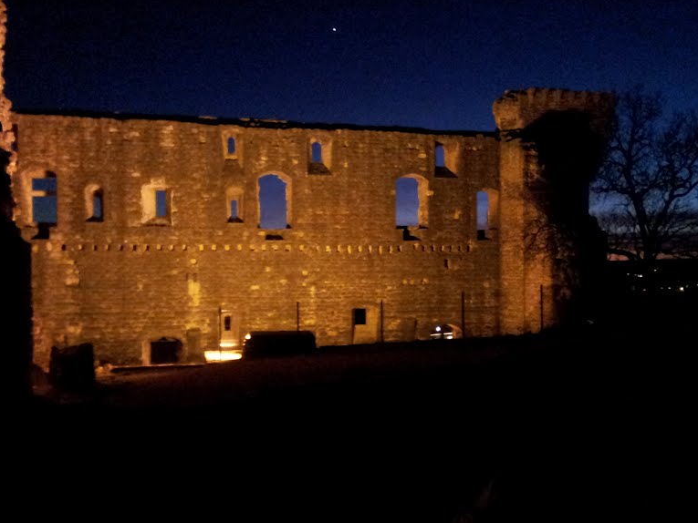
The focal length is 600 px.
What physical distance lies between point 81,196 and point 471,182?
12018 millimetres

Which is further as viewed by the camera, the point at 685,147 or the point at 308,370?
the point at 685,147

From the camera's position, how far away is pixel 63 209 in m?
17.5

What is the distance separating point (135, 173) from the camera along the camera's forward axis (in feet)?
58.9

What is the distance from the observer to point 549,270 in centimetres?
1885

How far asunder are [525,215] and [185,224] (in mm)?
10599

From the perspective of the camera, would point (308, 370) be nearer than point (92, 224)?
Yes

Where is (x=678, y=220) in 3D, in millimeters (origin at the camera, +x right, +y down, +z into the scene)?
(11145, -1376, 20020)

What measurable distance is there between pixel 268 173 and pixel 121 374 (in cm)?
727

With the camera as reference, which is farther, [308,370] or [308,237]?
[308,237]

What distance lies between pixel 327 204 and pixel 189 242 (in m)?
4.37

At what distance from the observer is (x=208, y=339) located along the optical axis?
60.2 ft

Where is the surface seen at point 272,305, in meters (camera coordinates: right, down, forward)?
(-2.38, 1.38, 18.78)

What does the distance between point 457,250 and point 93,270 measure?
444 inches

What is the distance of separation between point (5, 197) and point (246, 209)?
10812mm

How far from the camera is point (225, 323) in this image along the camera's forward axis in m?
18.6

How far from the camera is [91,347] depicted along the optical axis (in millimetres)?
13402

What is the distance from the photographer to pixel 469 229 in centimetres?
2010

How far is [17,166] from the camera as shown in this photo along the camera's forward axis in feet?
56.4

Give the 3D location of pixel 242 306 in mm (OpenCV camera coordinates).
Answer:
(-3268, 1387, 18558)

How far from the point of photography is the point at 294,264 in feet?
62.1
